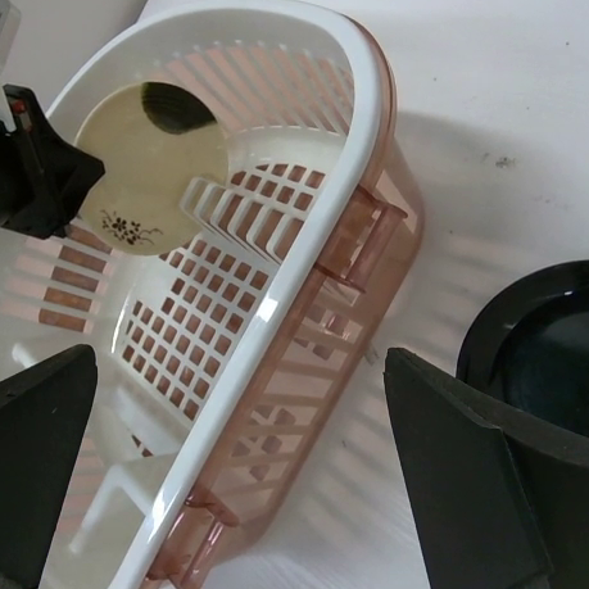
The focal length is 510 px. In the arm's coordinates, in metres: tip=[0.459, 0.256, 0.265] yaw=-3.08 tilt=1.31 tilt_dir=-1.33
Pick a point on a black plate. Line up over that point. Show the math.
Black plate: pixel (561, 347)
Spot straight below the gripper: (454, 435)
Gap right in the picture ≈ 0.073 m
Gap up in the picture ≈ 0.047 m
Picture right, in the arm's axes = (cos(yaw), sin(yaw)) = (cos(-3.08), sin(-3.08)) = (-0.998, -0.062)
Picture up, in the arm's axes = (-sin(yaw), cos(yaw)) = (0.062, -0.998)
Move = gap right * picture right + gap up * picture up = 0.073 * (-0.998, -0.062) + 0.047 * (0.062, -0.998) = (-0.070, -0.051) m
New position = tip + move = (0.459, 0.256) + (-0.070, -0.051) = (0.389, 0.205) m
Length of the move = sqrt((-0.070)^2 + (-0.051)^2) = 0.087 m
Already lined up (within 0.02 m)? 0.087 >= 0.02, so no
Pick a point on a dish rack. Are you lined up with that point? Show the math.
Dish rack: pixel (273, 64)
Spot straight below the gripper: (454, 435)
Gap right in the picture ≈ -0.057 m
Gap up in the picture ≈ 0.247 m
Picture right, in the arm's axes = (cos(yaw), sin(yaw)) = (cos(-3.08), sin(-3.08)) = (-0.998, -0.062)
Picture up, in the arm's axes = (-sin(yaw), cos(yaw)) = (0.062, -0.998)
Move = gap right * picture right + gap up * picture up = -0.057 * (-0.998, -0.062) + 0.247 * (0.062, -0.998) = (0.072, -0.243) m
New position = tip + move = (0.459, 0.256) + (0.072, -0.243) = (0.531, 0.013) m
Length of the move = sqrt(0.072^2 + (-0.243)^2) = 0.253 m
Lined up (within 0.02 m)? 0.253 >= 0.02, so no
